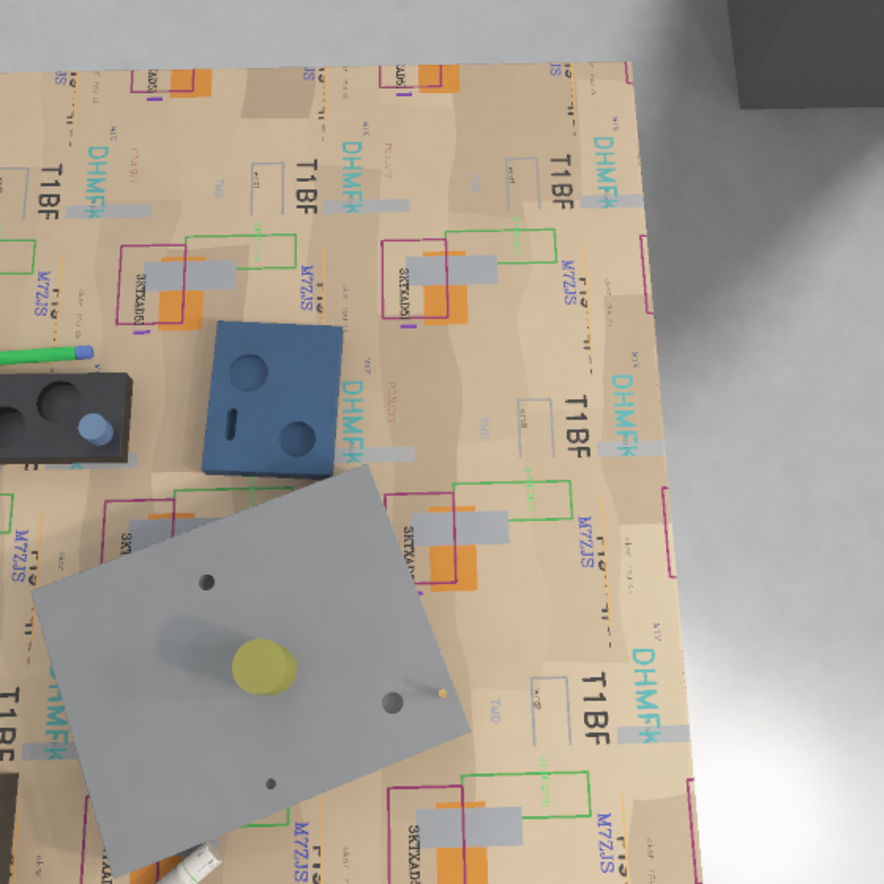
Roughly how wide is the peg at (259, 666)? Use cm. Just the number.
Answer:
2.7
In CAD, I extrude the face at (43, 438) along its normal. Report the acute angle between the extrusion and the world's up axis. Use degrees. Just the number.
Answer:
0
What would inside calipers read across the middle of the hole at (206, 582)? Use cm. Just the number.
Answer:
0.9
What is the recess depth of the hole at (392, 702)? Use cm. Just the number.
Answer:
0.7
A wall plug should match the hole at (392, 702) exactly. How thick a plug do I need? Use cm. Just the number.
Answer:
1.1
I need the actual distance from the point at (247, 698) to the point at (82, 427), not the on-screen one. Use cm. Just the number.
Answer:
19.0
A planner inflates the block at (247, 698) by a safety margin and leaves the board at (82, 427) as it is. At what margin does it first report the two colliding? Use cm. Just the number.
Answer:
6.6
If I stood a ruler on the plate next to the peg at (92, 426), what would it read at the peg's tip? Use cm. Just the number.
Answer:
1.4
